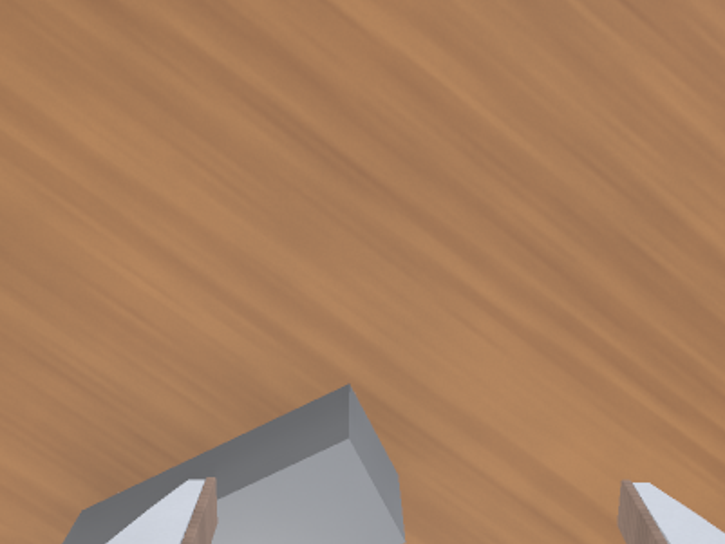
From the camera's point of view, how much farther is point (40, 416) than the block at (272, 510)?
[A] 126 mm
[B] 237 mm
[C] 68 mm
[D] 36 mm
D
Find the distance between point (586, 496) and the camera.
[A] 275 mm
[B] 140 mm
A
distance from camera to point (590, 474)?
[A] 274 mm
[B] 179 mm
A
Checking: how far is point (696, 497) from my camera right now?
[A] 276 mm
[B] 530 mm
A
Range to point (541, 355)?
[A] 509 mm
[B] 138 mm
[C] 265 mm
[D] 978 mm
C
What distance separates point (583, 300) from the camera?
[A] 262 mm
[B] 126 mm
A
Work out how far point (132, 342) is from the camera's viewpoint.
[A] 130 mm
[B] 263 mm
[C] 32 mm
[D] 65 mm
B
